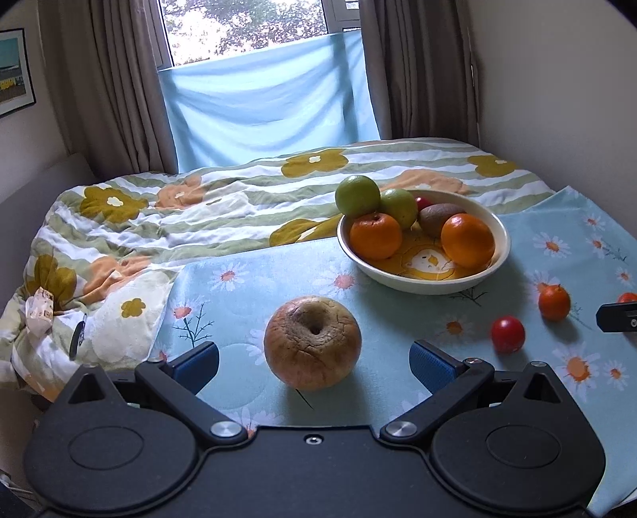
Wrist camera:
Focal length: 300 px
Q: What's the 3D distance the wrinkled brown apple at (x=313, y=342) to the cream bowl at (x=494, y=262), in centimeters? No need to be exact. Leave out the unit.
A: 21
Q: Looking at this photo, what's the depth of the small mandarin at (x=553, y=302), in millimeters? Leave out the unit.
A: 213
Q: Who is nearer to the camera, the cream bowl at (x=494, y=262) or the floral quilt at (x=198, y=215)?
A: cream bowl
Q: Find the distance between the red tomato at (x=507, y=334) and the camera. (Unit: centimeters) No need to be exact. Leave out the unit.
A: 20
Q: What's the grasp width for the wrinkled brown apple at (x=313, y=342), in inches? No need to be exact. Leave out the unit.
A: 3
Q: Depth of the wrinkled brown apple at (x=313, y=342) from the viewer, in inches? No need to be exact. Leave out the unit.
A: 8
